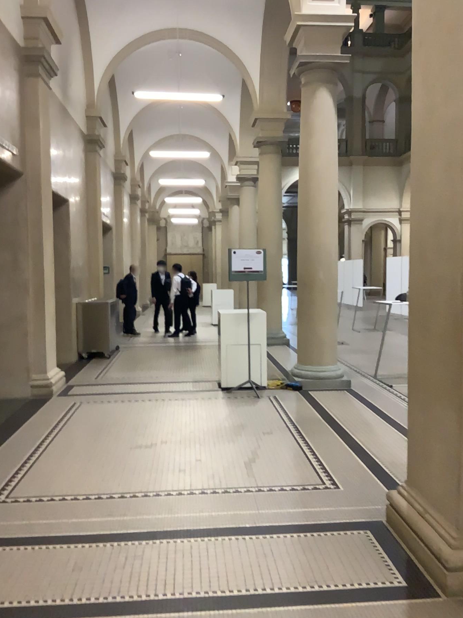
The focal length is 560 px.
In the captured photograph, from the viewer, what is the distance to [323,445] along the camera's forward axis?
15.3ft

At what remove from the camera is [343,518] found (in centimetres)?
347

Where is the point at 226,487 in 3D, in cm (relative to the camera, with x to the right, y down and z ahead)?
(-3, 126, 394)

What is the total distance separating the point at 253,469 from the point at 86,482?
123cm

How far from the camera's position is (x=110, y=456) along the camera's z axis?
14.7ft

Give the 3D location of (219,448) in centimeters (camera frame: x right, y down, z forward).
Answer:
(-10, 116, 464)

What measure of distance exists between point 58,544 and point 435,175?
9.42 ft

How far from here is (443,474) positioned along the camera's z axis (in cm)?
280

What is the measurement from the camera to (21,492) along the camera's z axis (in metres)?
3.87

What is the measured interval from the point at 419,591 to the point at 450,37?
8.71ft

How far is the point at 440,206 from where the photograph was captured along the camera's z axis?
9.20ft

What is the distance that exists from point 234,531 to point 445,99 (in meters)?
2.63

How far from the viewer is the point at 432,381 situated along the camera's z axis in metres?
2.88

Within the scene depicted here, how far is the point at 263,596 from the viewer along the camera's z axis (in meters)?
2.65

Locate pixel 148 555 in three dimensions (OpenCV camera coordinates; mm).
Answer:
(-447, 1334, 3037)

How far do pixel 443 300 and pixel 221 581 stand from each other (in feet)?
5.90

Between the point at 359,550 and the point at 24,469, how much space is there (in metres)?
2.56

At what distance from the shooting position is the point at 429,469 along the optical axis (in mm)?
2885
